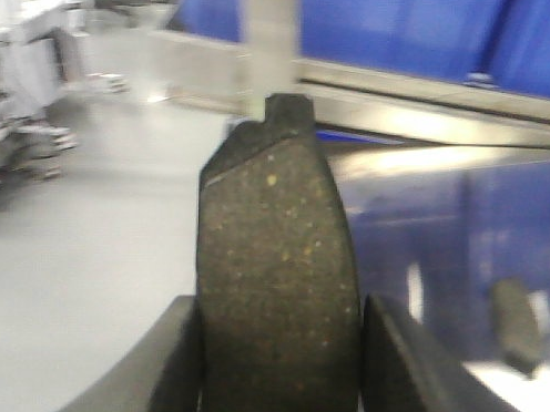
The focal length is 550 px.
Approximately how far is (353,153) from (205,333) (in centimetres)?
63.1

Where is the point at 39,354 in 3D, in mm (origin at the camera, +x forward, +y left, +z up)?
(1479, 622, -394)

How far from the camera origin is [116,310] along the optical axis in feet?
5.312

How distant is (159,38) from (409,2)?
0.361 meters

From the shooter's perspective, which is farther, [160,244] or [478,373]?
[160,244]

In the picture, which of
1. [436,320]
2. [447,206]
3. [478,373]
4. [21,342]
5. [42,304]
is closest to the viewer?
[478,373]

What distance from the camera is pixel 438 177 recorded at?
0.678 meters

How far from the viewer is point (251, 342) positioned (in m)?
0.112

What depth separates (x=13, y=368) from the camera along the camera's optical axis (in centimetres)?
142.0

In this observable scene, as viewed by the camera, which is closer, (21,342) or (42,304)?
(21,342)

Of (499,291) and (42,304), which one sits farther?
(42,304)

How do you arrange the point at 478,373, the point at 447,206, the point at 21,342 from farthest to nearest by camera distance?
the point at 21,342, the point at 447,206, the point at 478,373

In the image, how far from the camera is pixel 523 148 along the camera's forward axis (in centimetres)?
75.4

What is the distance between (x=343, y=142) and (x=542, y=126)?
28.7 cm

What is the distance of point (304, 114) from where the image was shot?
0.134 meters

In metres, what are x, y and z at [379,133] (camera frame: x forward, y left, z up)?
(0.768, -0.149, 0.103)

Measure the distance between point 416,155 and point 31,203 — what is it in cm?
174.2

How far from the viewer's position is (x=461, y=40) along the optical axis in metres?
0.819

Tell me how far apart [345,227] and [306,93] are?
24.76 inches

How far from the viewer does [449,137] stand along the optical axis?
0.760 m

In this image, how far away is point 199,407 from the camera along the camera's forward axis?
0.120m

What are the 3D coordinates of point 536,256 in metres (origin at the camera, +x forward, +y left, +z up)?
(0.548, -0.262, -0.051)

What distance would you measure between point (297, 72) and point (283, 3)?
12.3 centimetres
